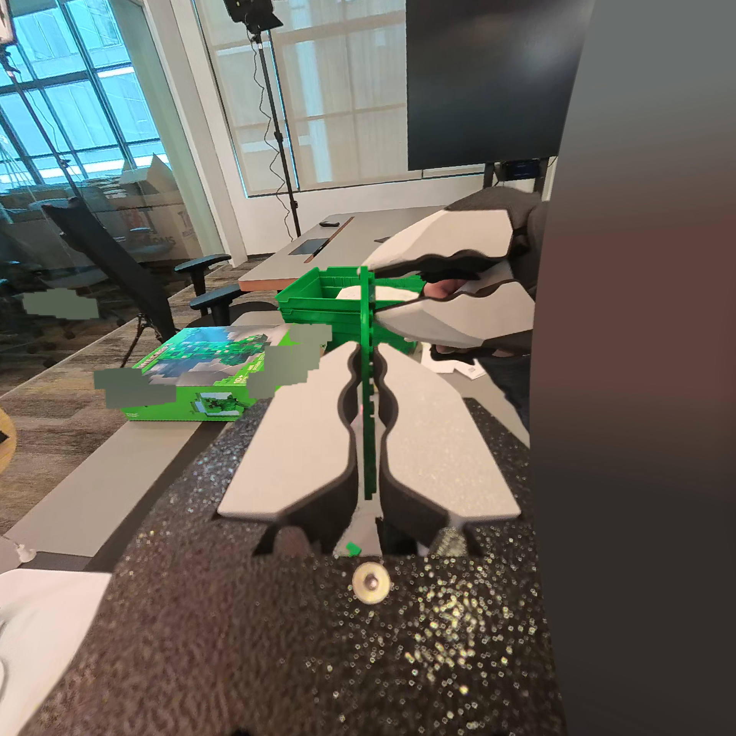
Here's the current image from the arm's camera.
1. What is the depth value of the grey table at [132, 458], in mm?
480 mm
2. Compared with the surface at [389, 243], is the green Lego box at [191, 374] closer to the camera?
no
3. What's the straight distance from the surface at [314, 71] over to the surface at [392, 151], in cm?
109.1 cm
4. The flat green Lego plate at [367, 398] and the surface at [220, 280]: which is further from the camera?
the surface at [220, 280]
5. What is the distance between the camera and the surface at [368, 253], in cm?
104.1 cm
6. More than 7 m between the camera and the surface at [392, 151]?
no
